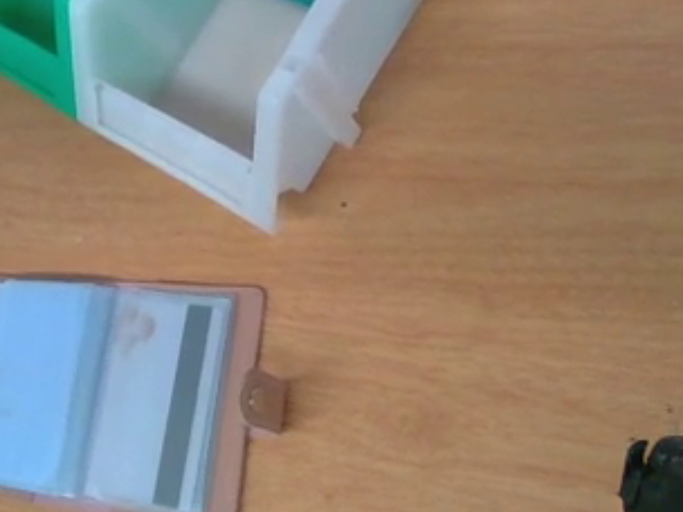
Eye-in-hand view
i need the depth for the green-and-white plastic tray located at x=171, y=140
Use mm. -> Approximately 375 millimetres.
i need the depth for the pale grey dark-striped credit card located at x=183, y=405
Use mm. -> Approximately 379 millimetres.
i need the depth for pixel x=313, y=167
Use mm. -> Approximately 382 millimetres.
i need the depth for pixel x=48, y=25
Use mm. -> Approximately 470 millimetres.
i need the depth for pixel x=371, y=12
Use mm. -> Approximately 353 millimetres.
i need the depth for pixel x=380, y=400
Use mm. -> Approximately 362 millimetres.
